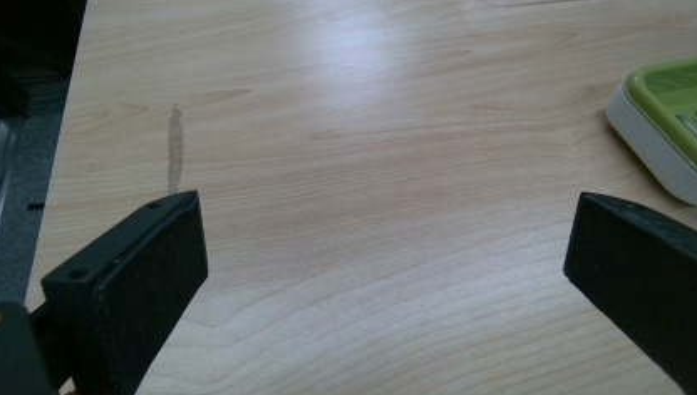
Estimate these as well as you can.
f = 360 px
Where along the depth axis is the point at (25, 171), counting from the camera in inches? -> 41.8 in
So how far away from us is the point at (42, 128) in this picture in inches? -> 45.2 in
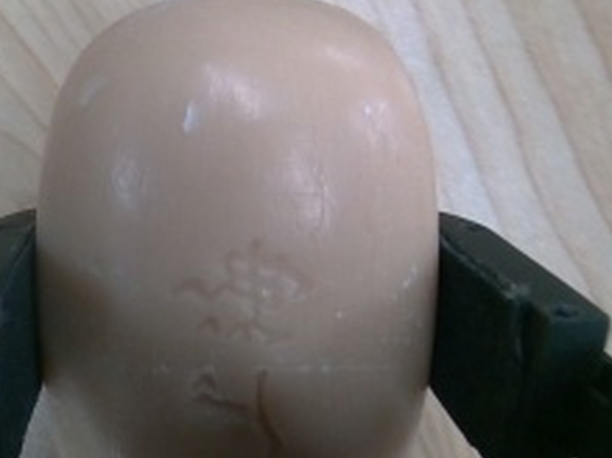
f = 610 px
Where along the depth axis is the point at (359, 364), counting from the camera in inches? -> 3.3 in
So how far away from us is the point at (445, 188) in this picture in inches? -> 5.0 in
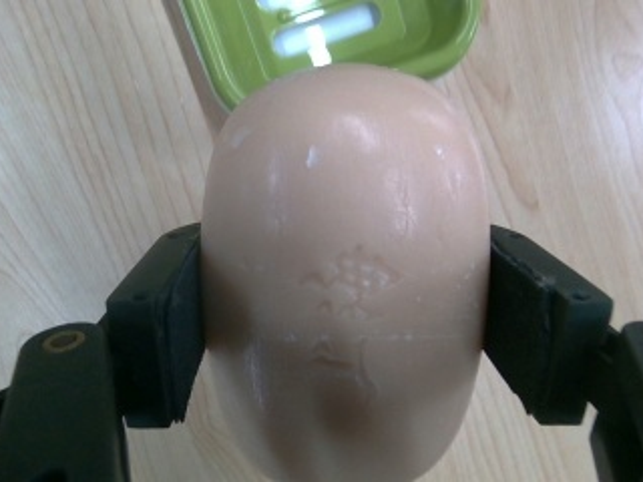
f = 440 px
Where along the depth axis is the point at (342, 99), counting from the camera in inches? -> 3.1 in
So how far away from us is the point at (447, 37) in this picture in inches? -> 5.7 in
